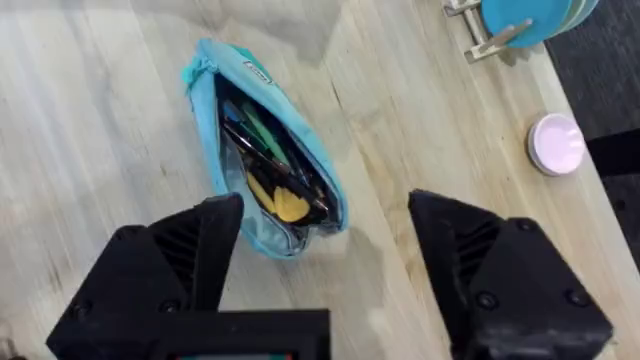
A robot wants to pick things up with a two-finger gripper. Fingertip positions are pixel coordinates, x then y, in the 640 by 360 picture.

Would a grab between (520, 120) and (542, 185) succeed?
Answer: No

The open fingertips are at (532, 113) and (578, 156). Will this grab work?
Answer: Yes

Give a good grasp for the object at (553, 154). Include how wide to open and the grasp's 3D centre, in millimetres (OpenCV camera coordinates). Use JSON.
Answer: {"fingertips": [[541, 113], [559, 178]], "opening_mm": 90, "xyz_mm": [301, -39, 488]}

